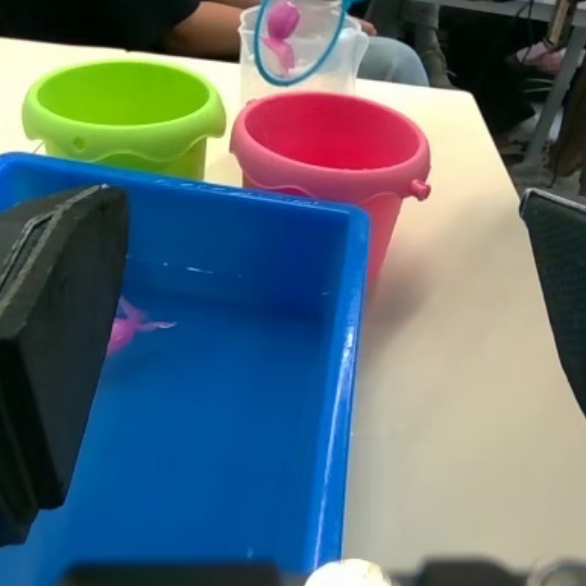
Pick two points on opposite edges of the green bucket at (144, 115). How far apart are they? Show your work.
True size ≈ 11.2 cm
Endpoints: (28, 95), (224, 129)
Size in the image = √((224 - 28)² + (129 - 95)²) = 199 px
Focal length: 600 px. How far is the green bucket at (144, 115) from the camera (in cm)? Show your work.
Depth = focal length · true size / size in the image = 600 · 11.2 / 199 = 33.8 cm
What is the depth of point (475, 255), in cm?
39.4
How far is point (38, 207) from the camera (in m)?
0.077
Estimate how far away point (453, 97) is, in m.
0.604
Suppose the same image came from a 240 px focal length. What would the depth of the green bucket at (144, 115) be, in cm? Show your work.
Depth = focal length · true size / size in the image = 240 · 11.2 / 199 = 13.5 cm
